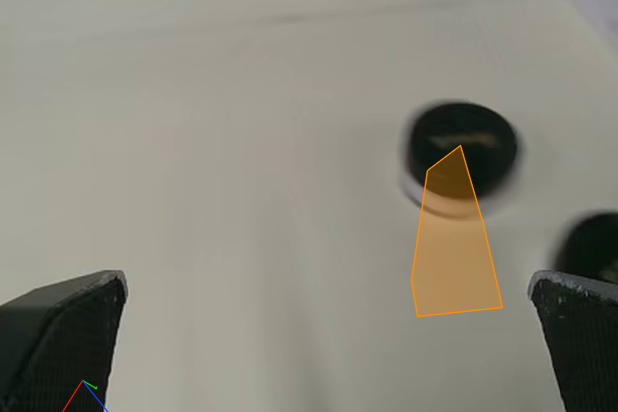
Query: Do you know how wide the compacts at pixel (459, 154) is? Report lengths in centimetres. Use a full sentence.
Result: The span of the compacts at pixel (459, 154) from edge to edge is 4.8 cm.
